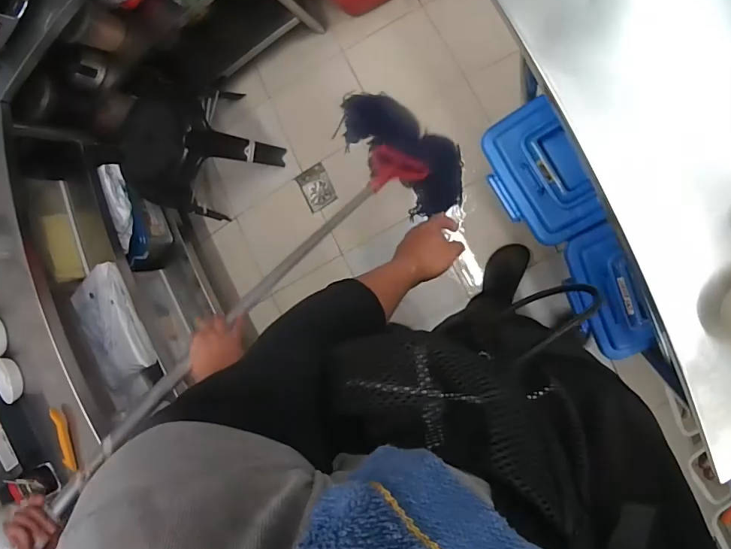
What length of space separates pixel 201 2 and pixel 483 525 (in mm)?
1312

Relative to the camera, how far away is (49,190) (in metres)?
1.17

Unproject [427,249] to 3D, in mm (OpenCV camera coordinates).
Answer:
(79, -31, 584)

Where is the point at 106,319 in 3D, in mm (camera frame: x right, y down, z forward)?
(-681, 119, 1067)

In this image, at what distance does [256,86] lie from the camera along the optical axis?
156.2 cm

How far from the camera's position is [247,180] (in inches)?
63.54

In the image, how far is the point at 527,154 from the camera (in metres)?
0.84

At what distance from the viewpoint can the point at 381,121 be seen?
4.625 feet

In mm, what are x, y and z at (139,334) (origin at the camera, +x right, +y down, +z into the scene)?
(-593, 156, 1096)

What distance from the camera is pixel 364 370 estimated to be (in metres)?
0.27

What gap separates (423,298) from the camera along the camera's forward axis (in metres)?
1.10

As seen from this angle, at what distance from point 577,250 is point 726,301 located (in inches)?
18.43

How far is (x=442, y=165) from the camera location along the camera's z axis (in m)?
1.36

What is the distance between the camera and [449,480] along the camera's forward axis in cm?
12.0

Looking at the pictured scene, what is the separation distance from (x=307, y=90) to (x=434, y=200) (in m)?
0.59
